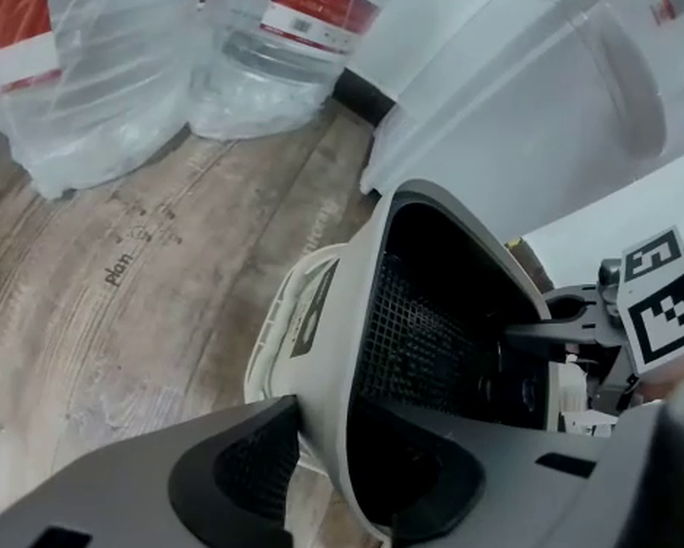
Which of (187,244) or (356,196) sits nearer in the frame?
(187,244)

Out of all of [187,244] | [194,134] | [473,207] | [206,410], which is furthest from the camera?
[473,207]

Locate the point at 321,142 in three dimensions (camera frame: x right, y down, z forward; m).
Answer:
(-0.036, -0.258, 0.395)

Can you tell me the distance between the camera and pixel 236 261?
24.1cm

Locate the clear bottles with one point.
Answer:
(293, 0)

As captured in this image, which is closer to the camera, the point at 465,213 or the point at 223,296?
the point at 465,213

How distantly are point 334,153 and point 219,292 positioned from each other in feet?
1.10

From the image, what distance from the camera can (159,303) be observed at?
18.3 cm

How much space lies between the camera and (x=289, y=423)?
80mm

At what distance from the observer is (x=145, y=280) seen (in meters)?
0.18

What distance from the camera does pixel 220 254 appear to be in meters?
0.23

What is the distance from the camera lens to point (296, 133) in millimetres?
369

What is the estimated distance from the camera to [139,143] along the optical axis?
182 mm

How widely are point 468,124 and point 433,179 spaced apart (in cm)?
10.3

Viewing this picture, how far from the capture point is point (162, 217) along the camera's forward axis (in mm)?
208

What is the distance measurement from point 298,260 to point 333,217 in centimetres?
10.1

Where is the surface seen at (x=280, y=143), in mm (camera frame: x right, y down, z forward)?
(-101, -225, 339)

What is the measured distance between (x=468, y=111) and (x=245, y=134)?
0.32 metres
